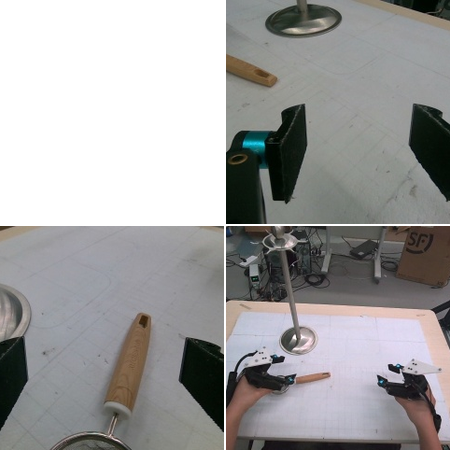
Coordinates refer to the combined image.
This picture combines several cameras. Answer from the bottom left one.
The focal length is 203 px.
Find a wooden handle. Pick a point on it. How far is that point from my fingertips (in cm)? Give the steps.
Where the fingertips would meet: pixel (101, 351), depth ≈ 11.4 cm
Wooden handle: pixel (130, 364), depth ≈ 16.8 cm
Forward = object depth − fingertip depth = 16.8 − 11.4 = 5.4 cm
Right of the fingertips ≈ 2.8 cm
Down from the fingertips ≈ 1.5 cm
Distance = √(forward² + right² + down²) = √(5.4² + 2.8² + 1.5²) = 6.3 cm
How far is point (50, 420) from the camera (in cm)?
15.2
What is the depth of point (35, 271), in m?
0.299
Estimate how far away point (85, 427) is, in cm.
15.0
